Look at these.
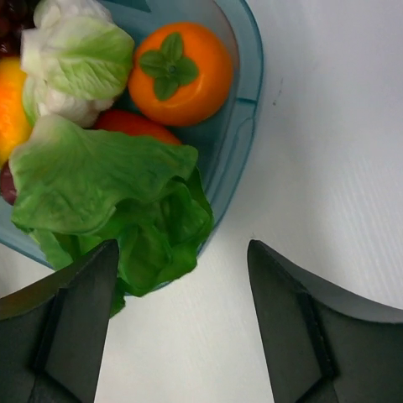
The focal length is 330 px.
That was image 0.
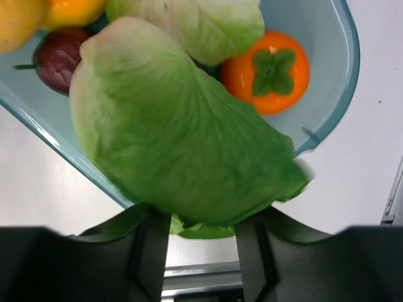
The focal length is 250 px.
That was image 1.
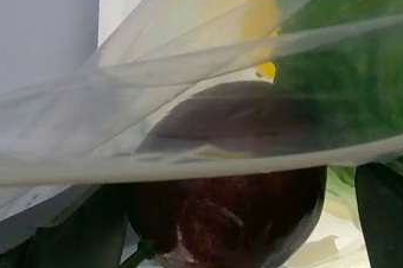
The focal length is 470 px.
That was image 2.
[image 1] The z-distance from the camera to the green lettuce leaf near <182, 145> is 11 centimeters.
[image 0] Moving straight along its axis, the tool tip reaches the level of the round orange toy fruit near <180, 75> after 16 centimeters.
